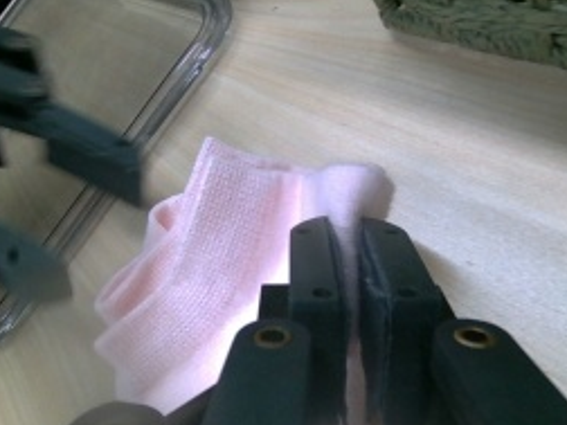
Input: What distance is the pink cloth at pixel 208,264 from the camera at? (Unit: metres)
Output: 0.132
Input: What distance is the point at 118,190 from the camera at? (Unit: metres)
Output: 0.159
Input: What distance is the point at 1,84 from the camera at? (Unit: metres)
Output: 0.159
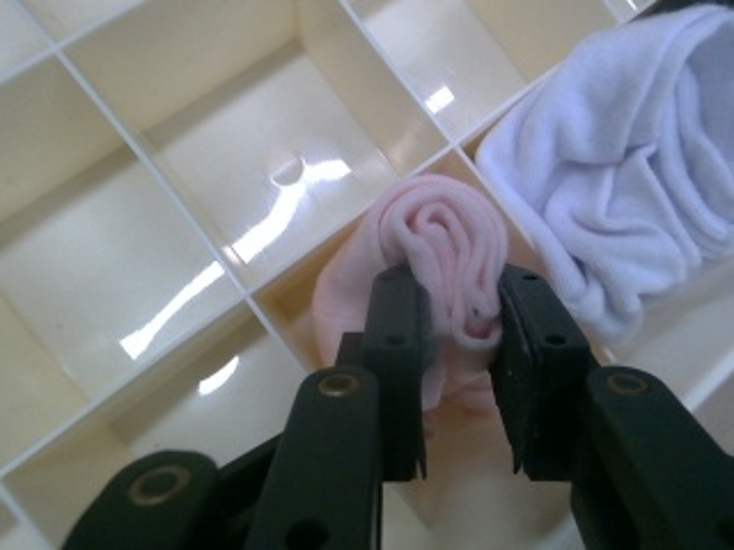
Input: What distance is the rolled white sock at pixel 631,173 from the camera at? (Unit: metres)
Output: 0.106
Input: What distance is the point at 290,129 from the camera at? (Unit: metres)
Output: 0.156
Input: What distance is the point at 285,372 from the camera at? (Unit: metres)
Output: 0.151
